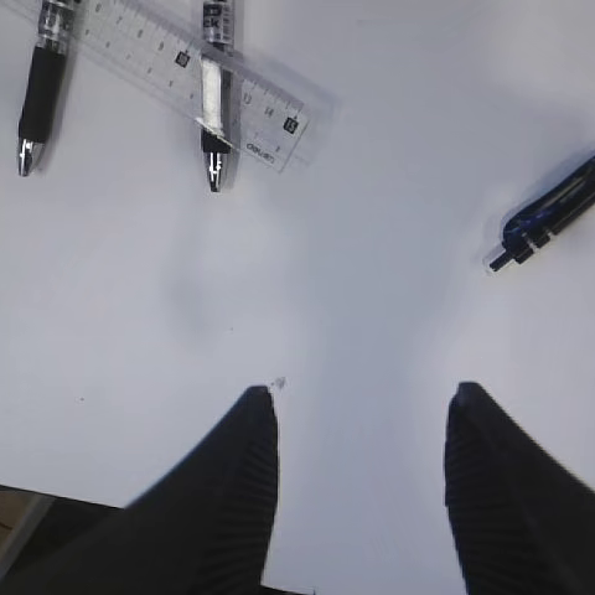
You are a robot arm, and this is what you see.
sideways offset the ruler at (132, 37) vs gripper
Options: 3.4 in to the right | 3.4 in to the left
3.4 in to the left
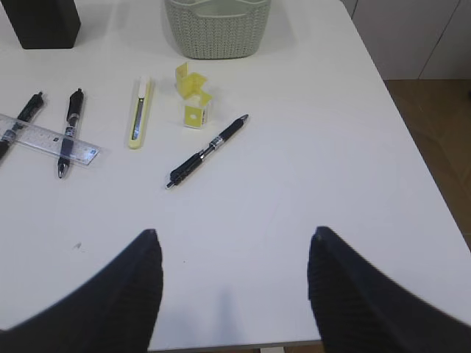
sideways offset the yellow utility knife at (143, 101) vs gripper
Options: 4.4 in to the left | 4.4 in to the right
4.4 in to the left
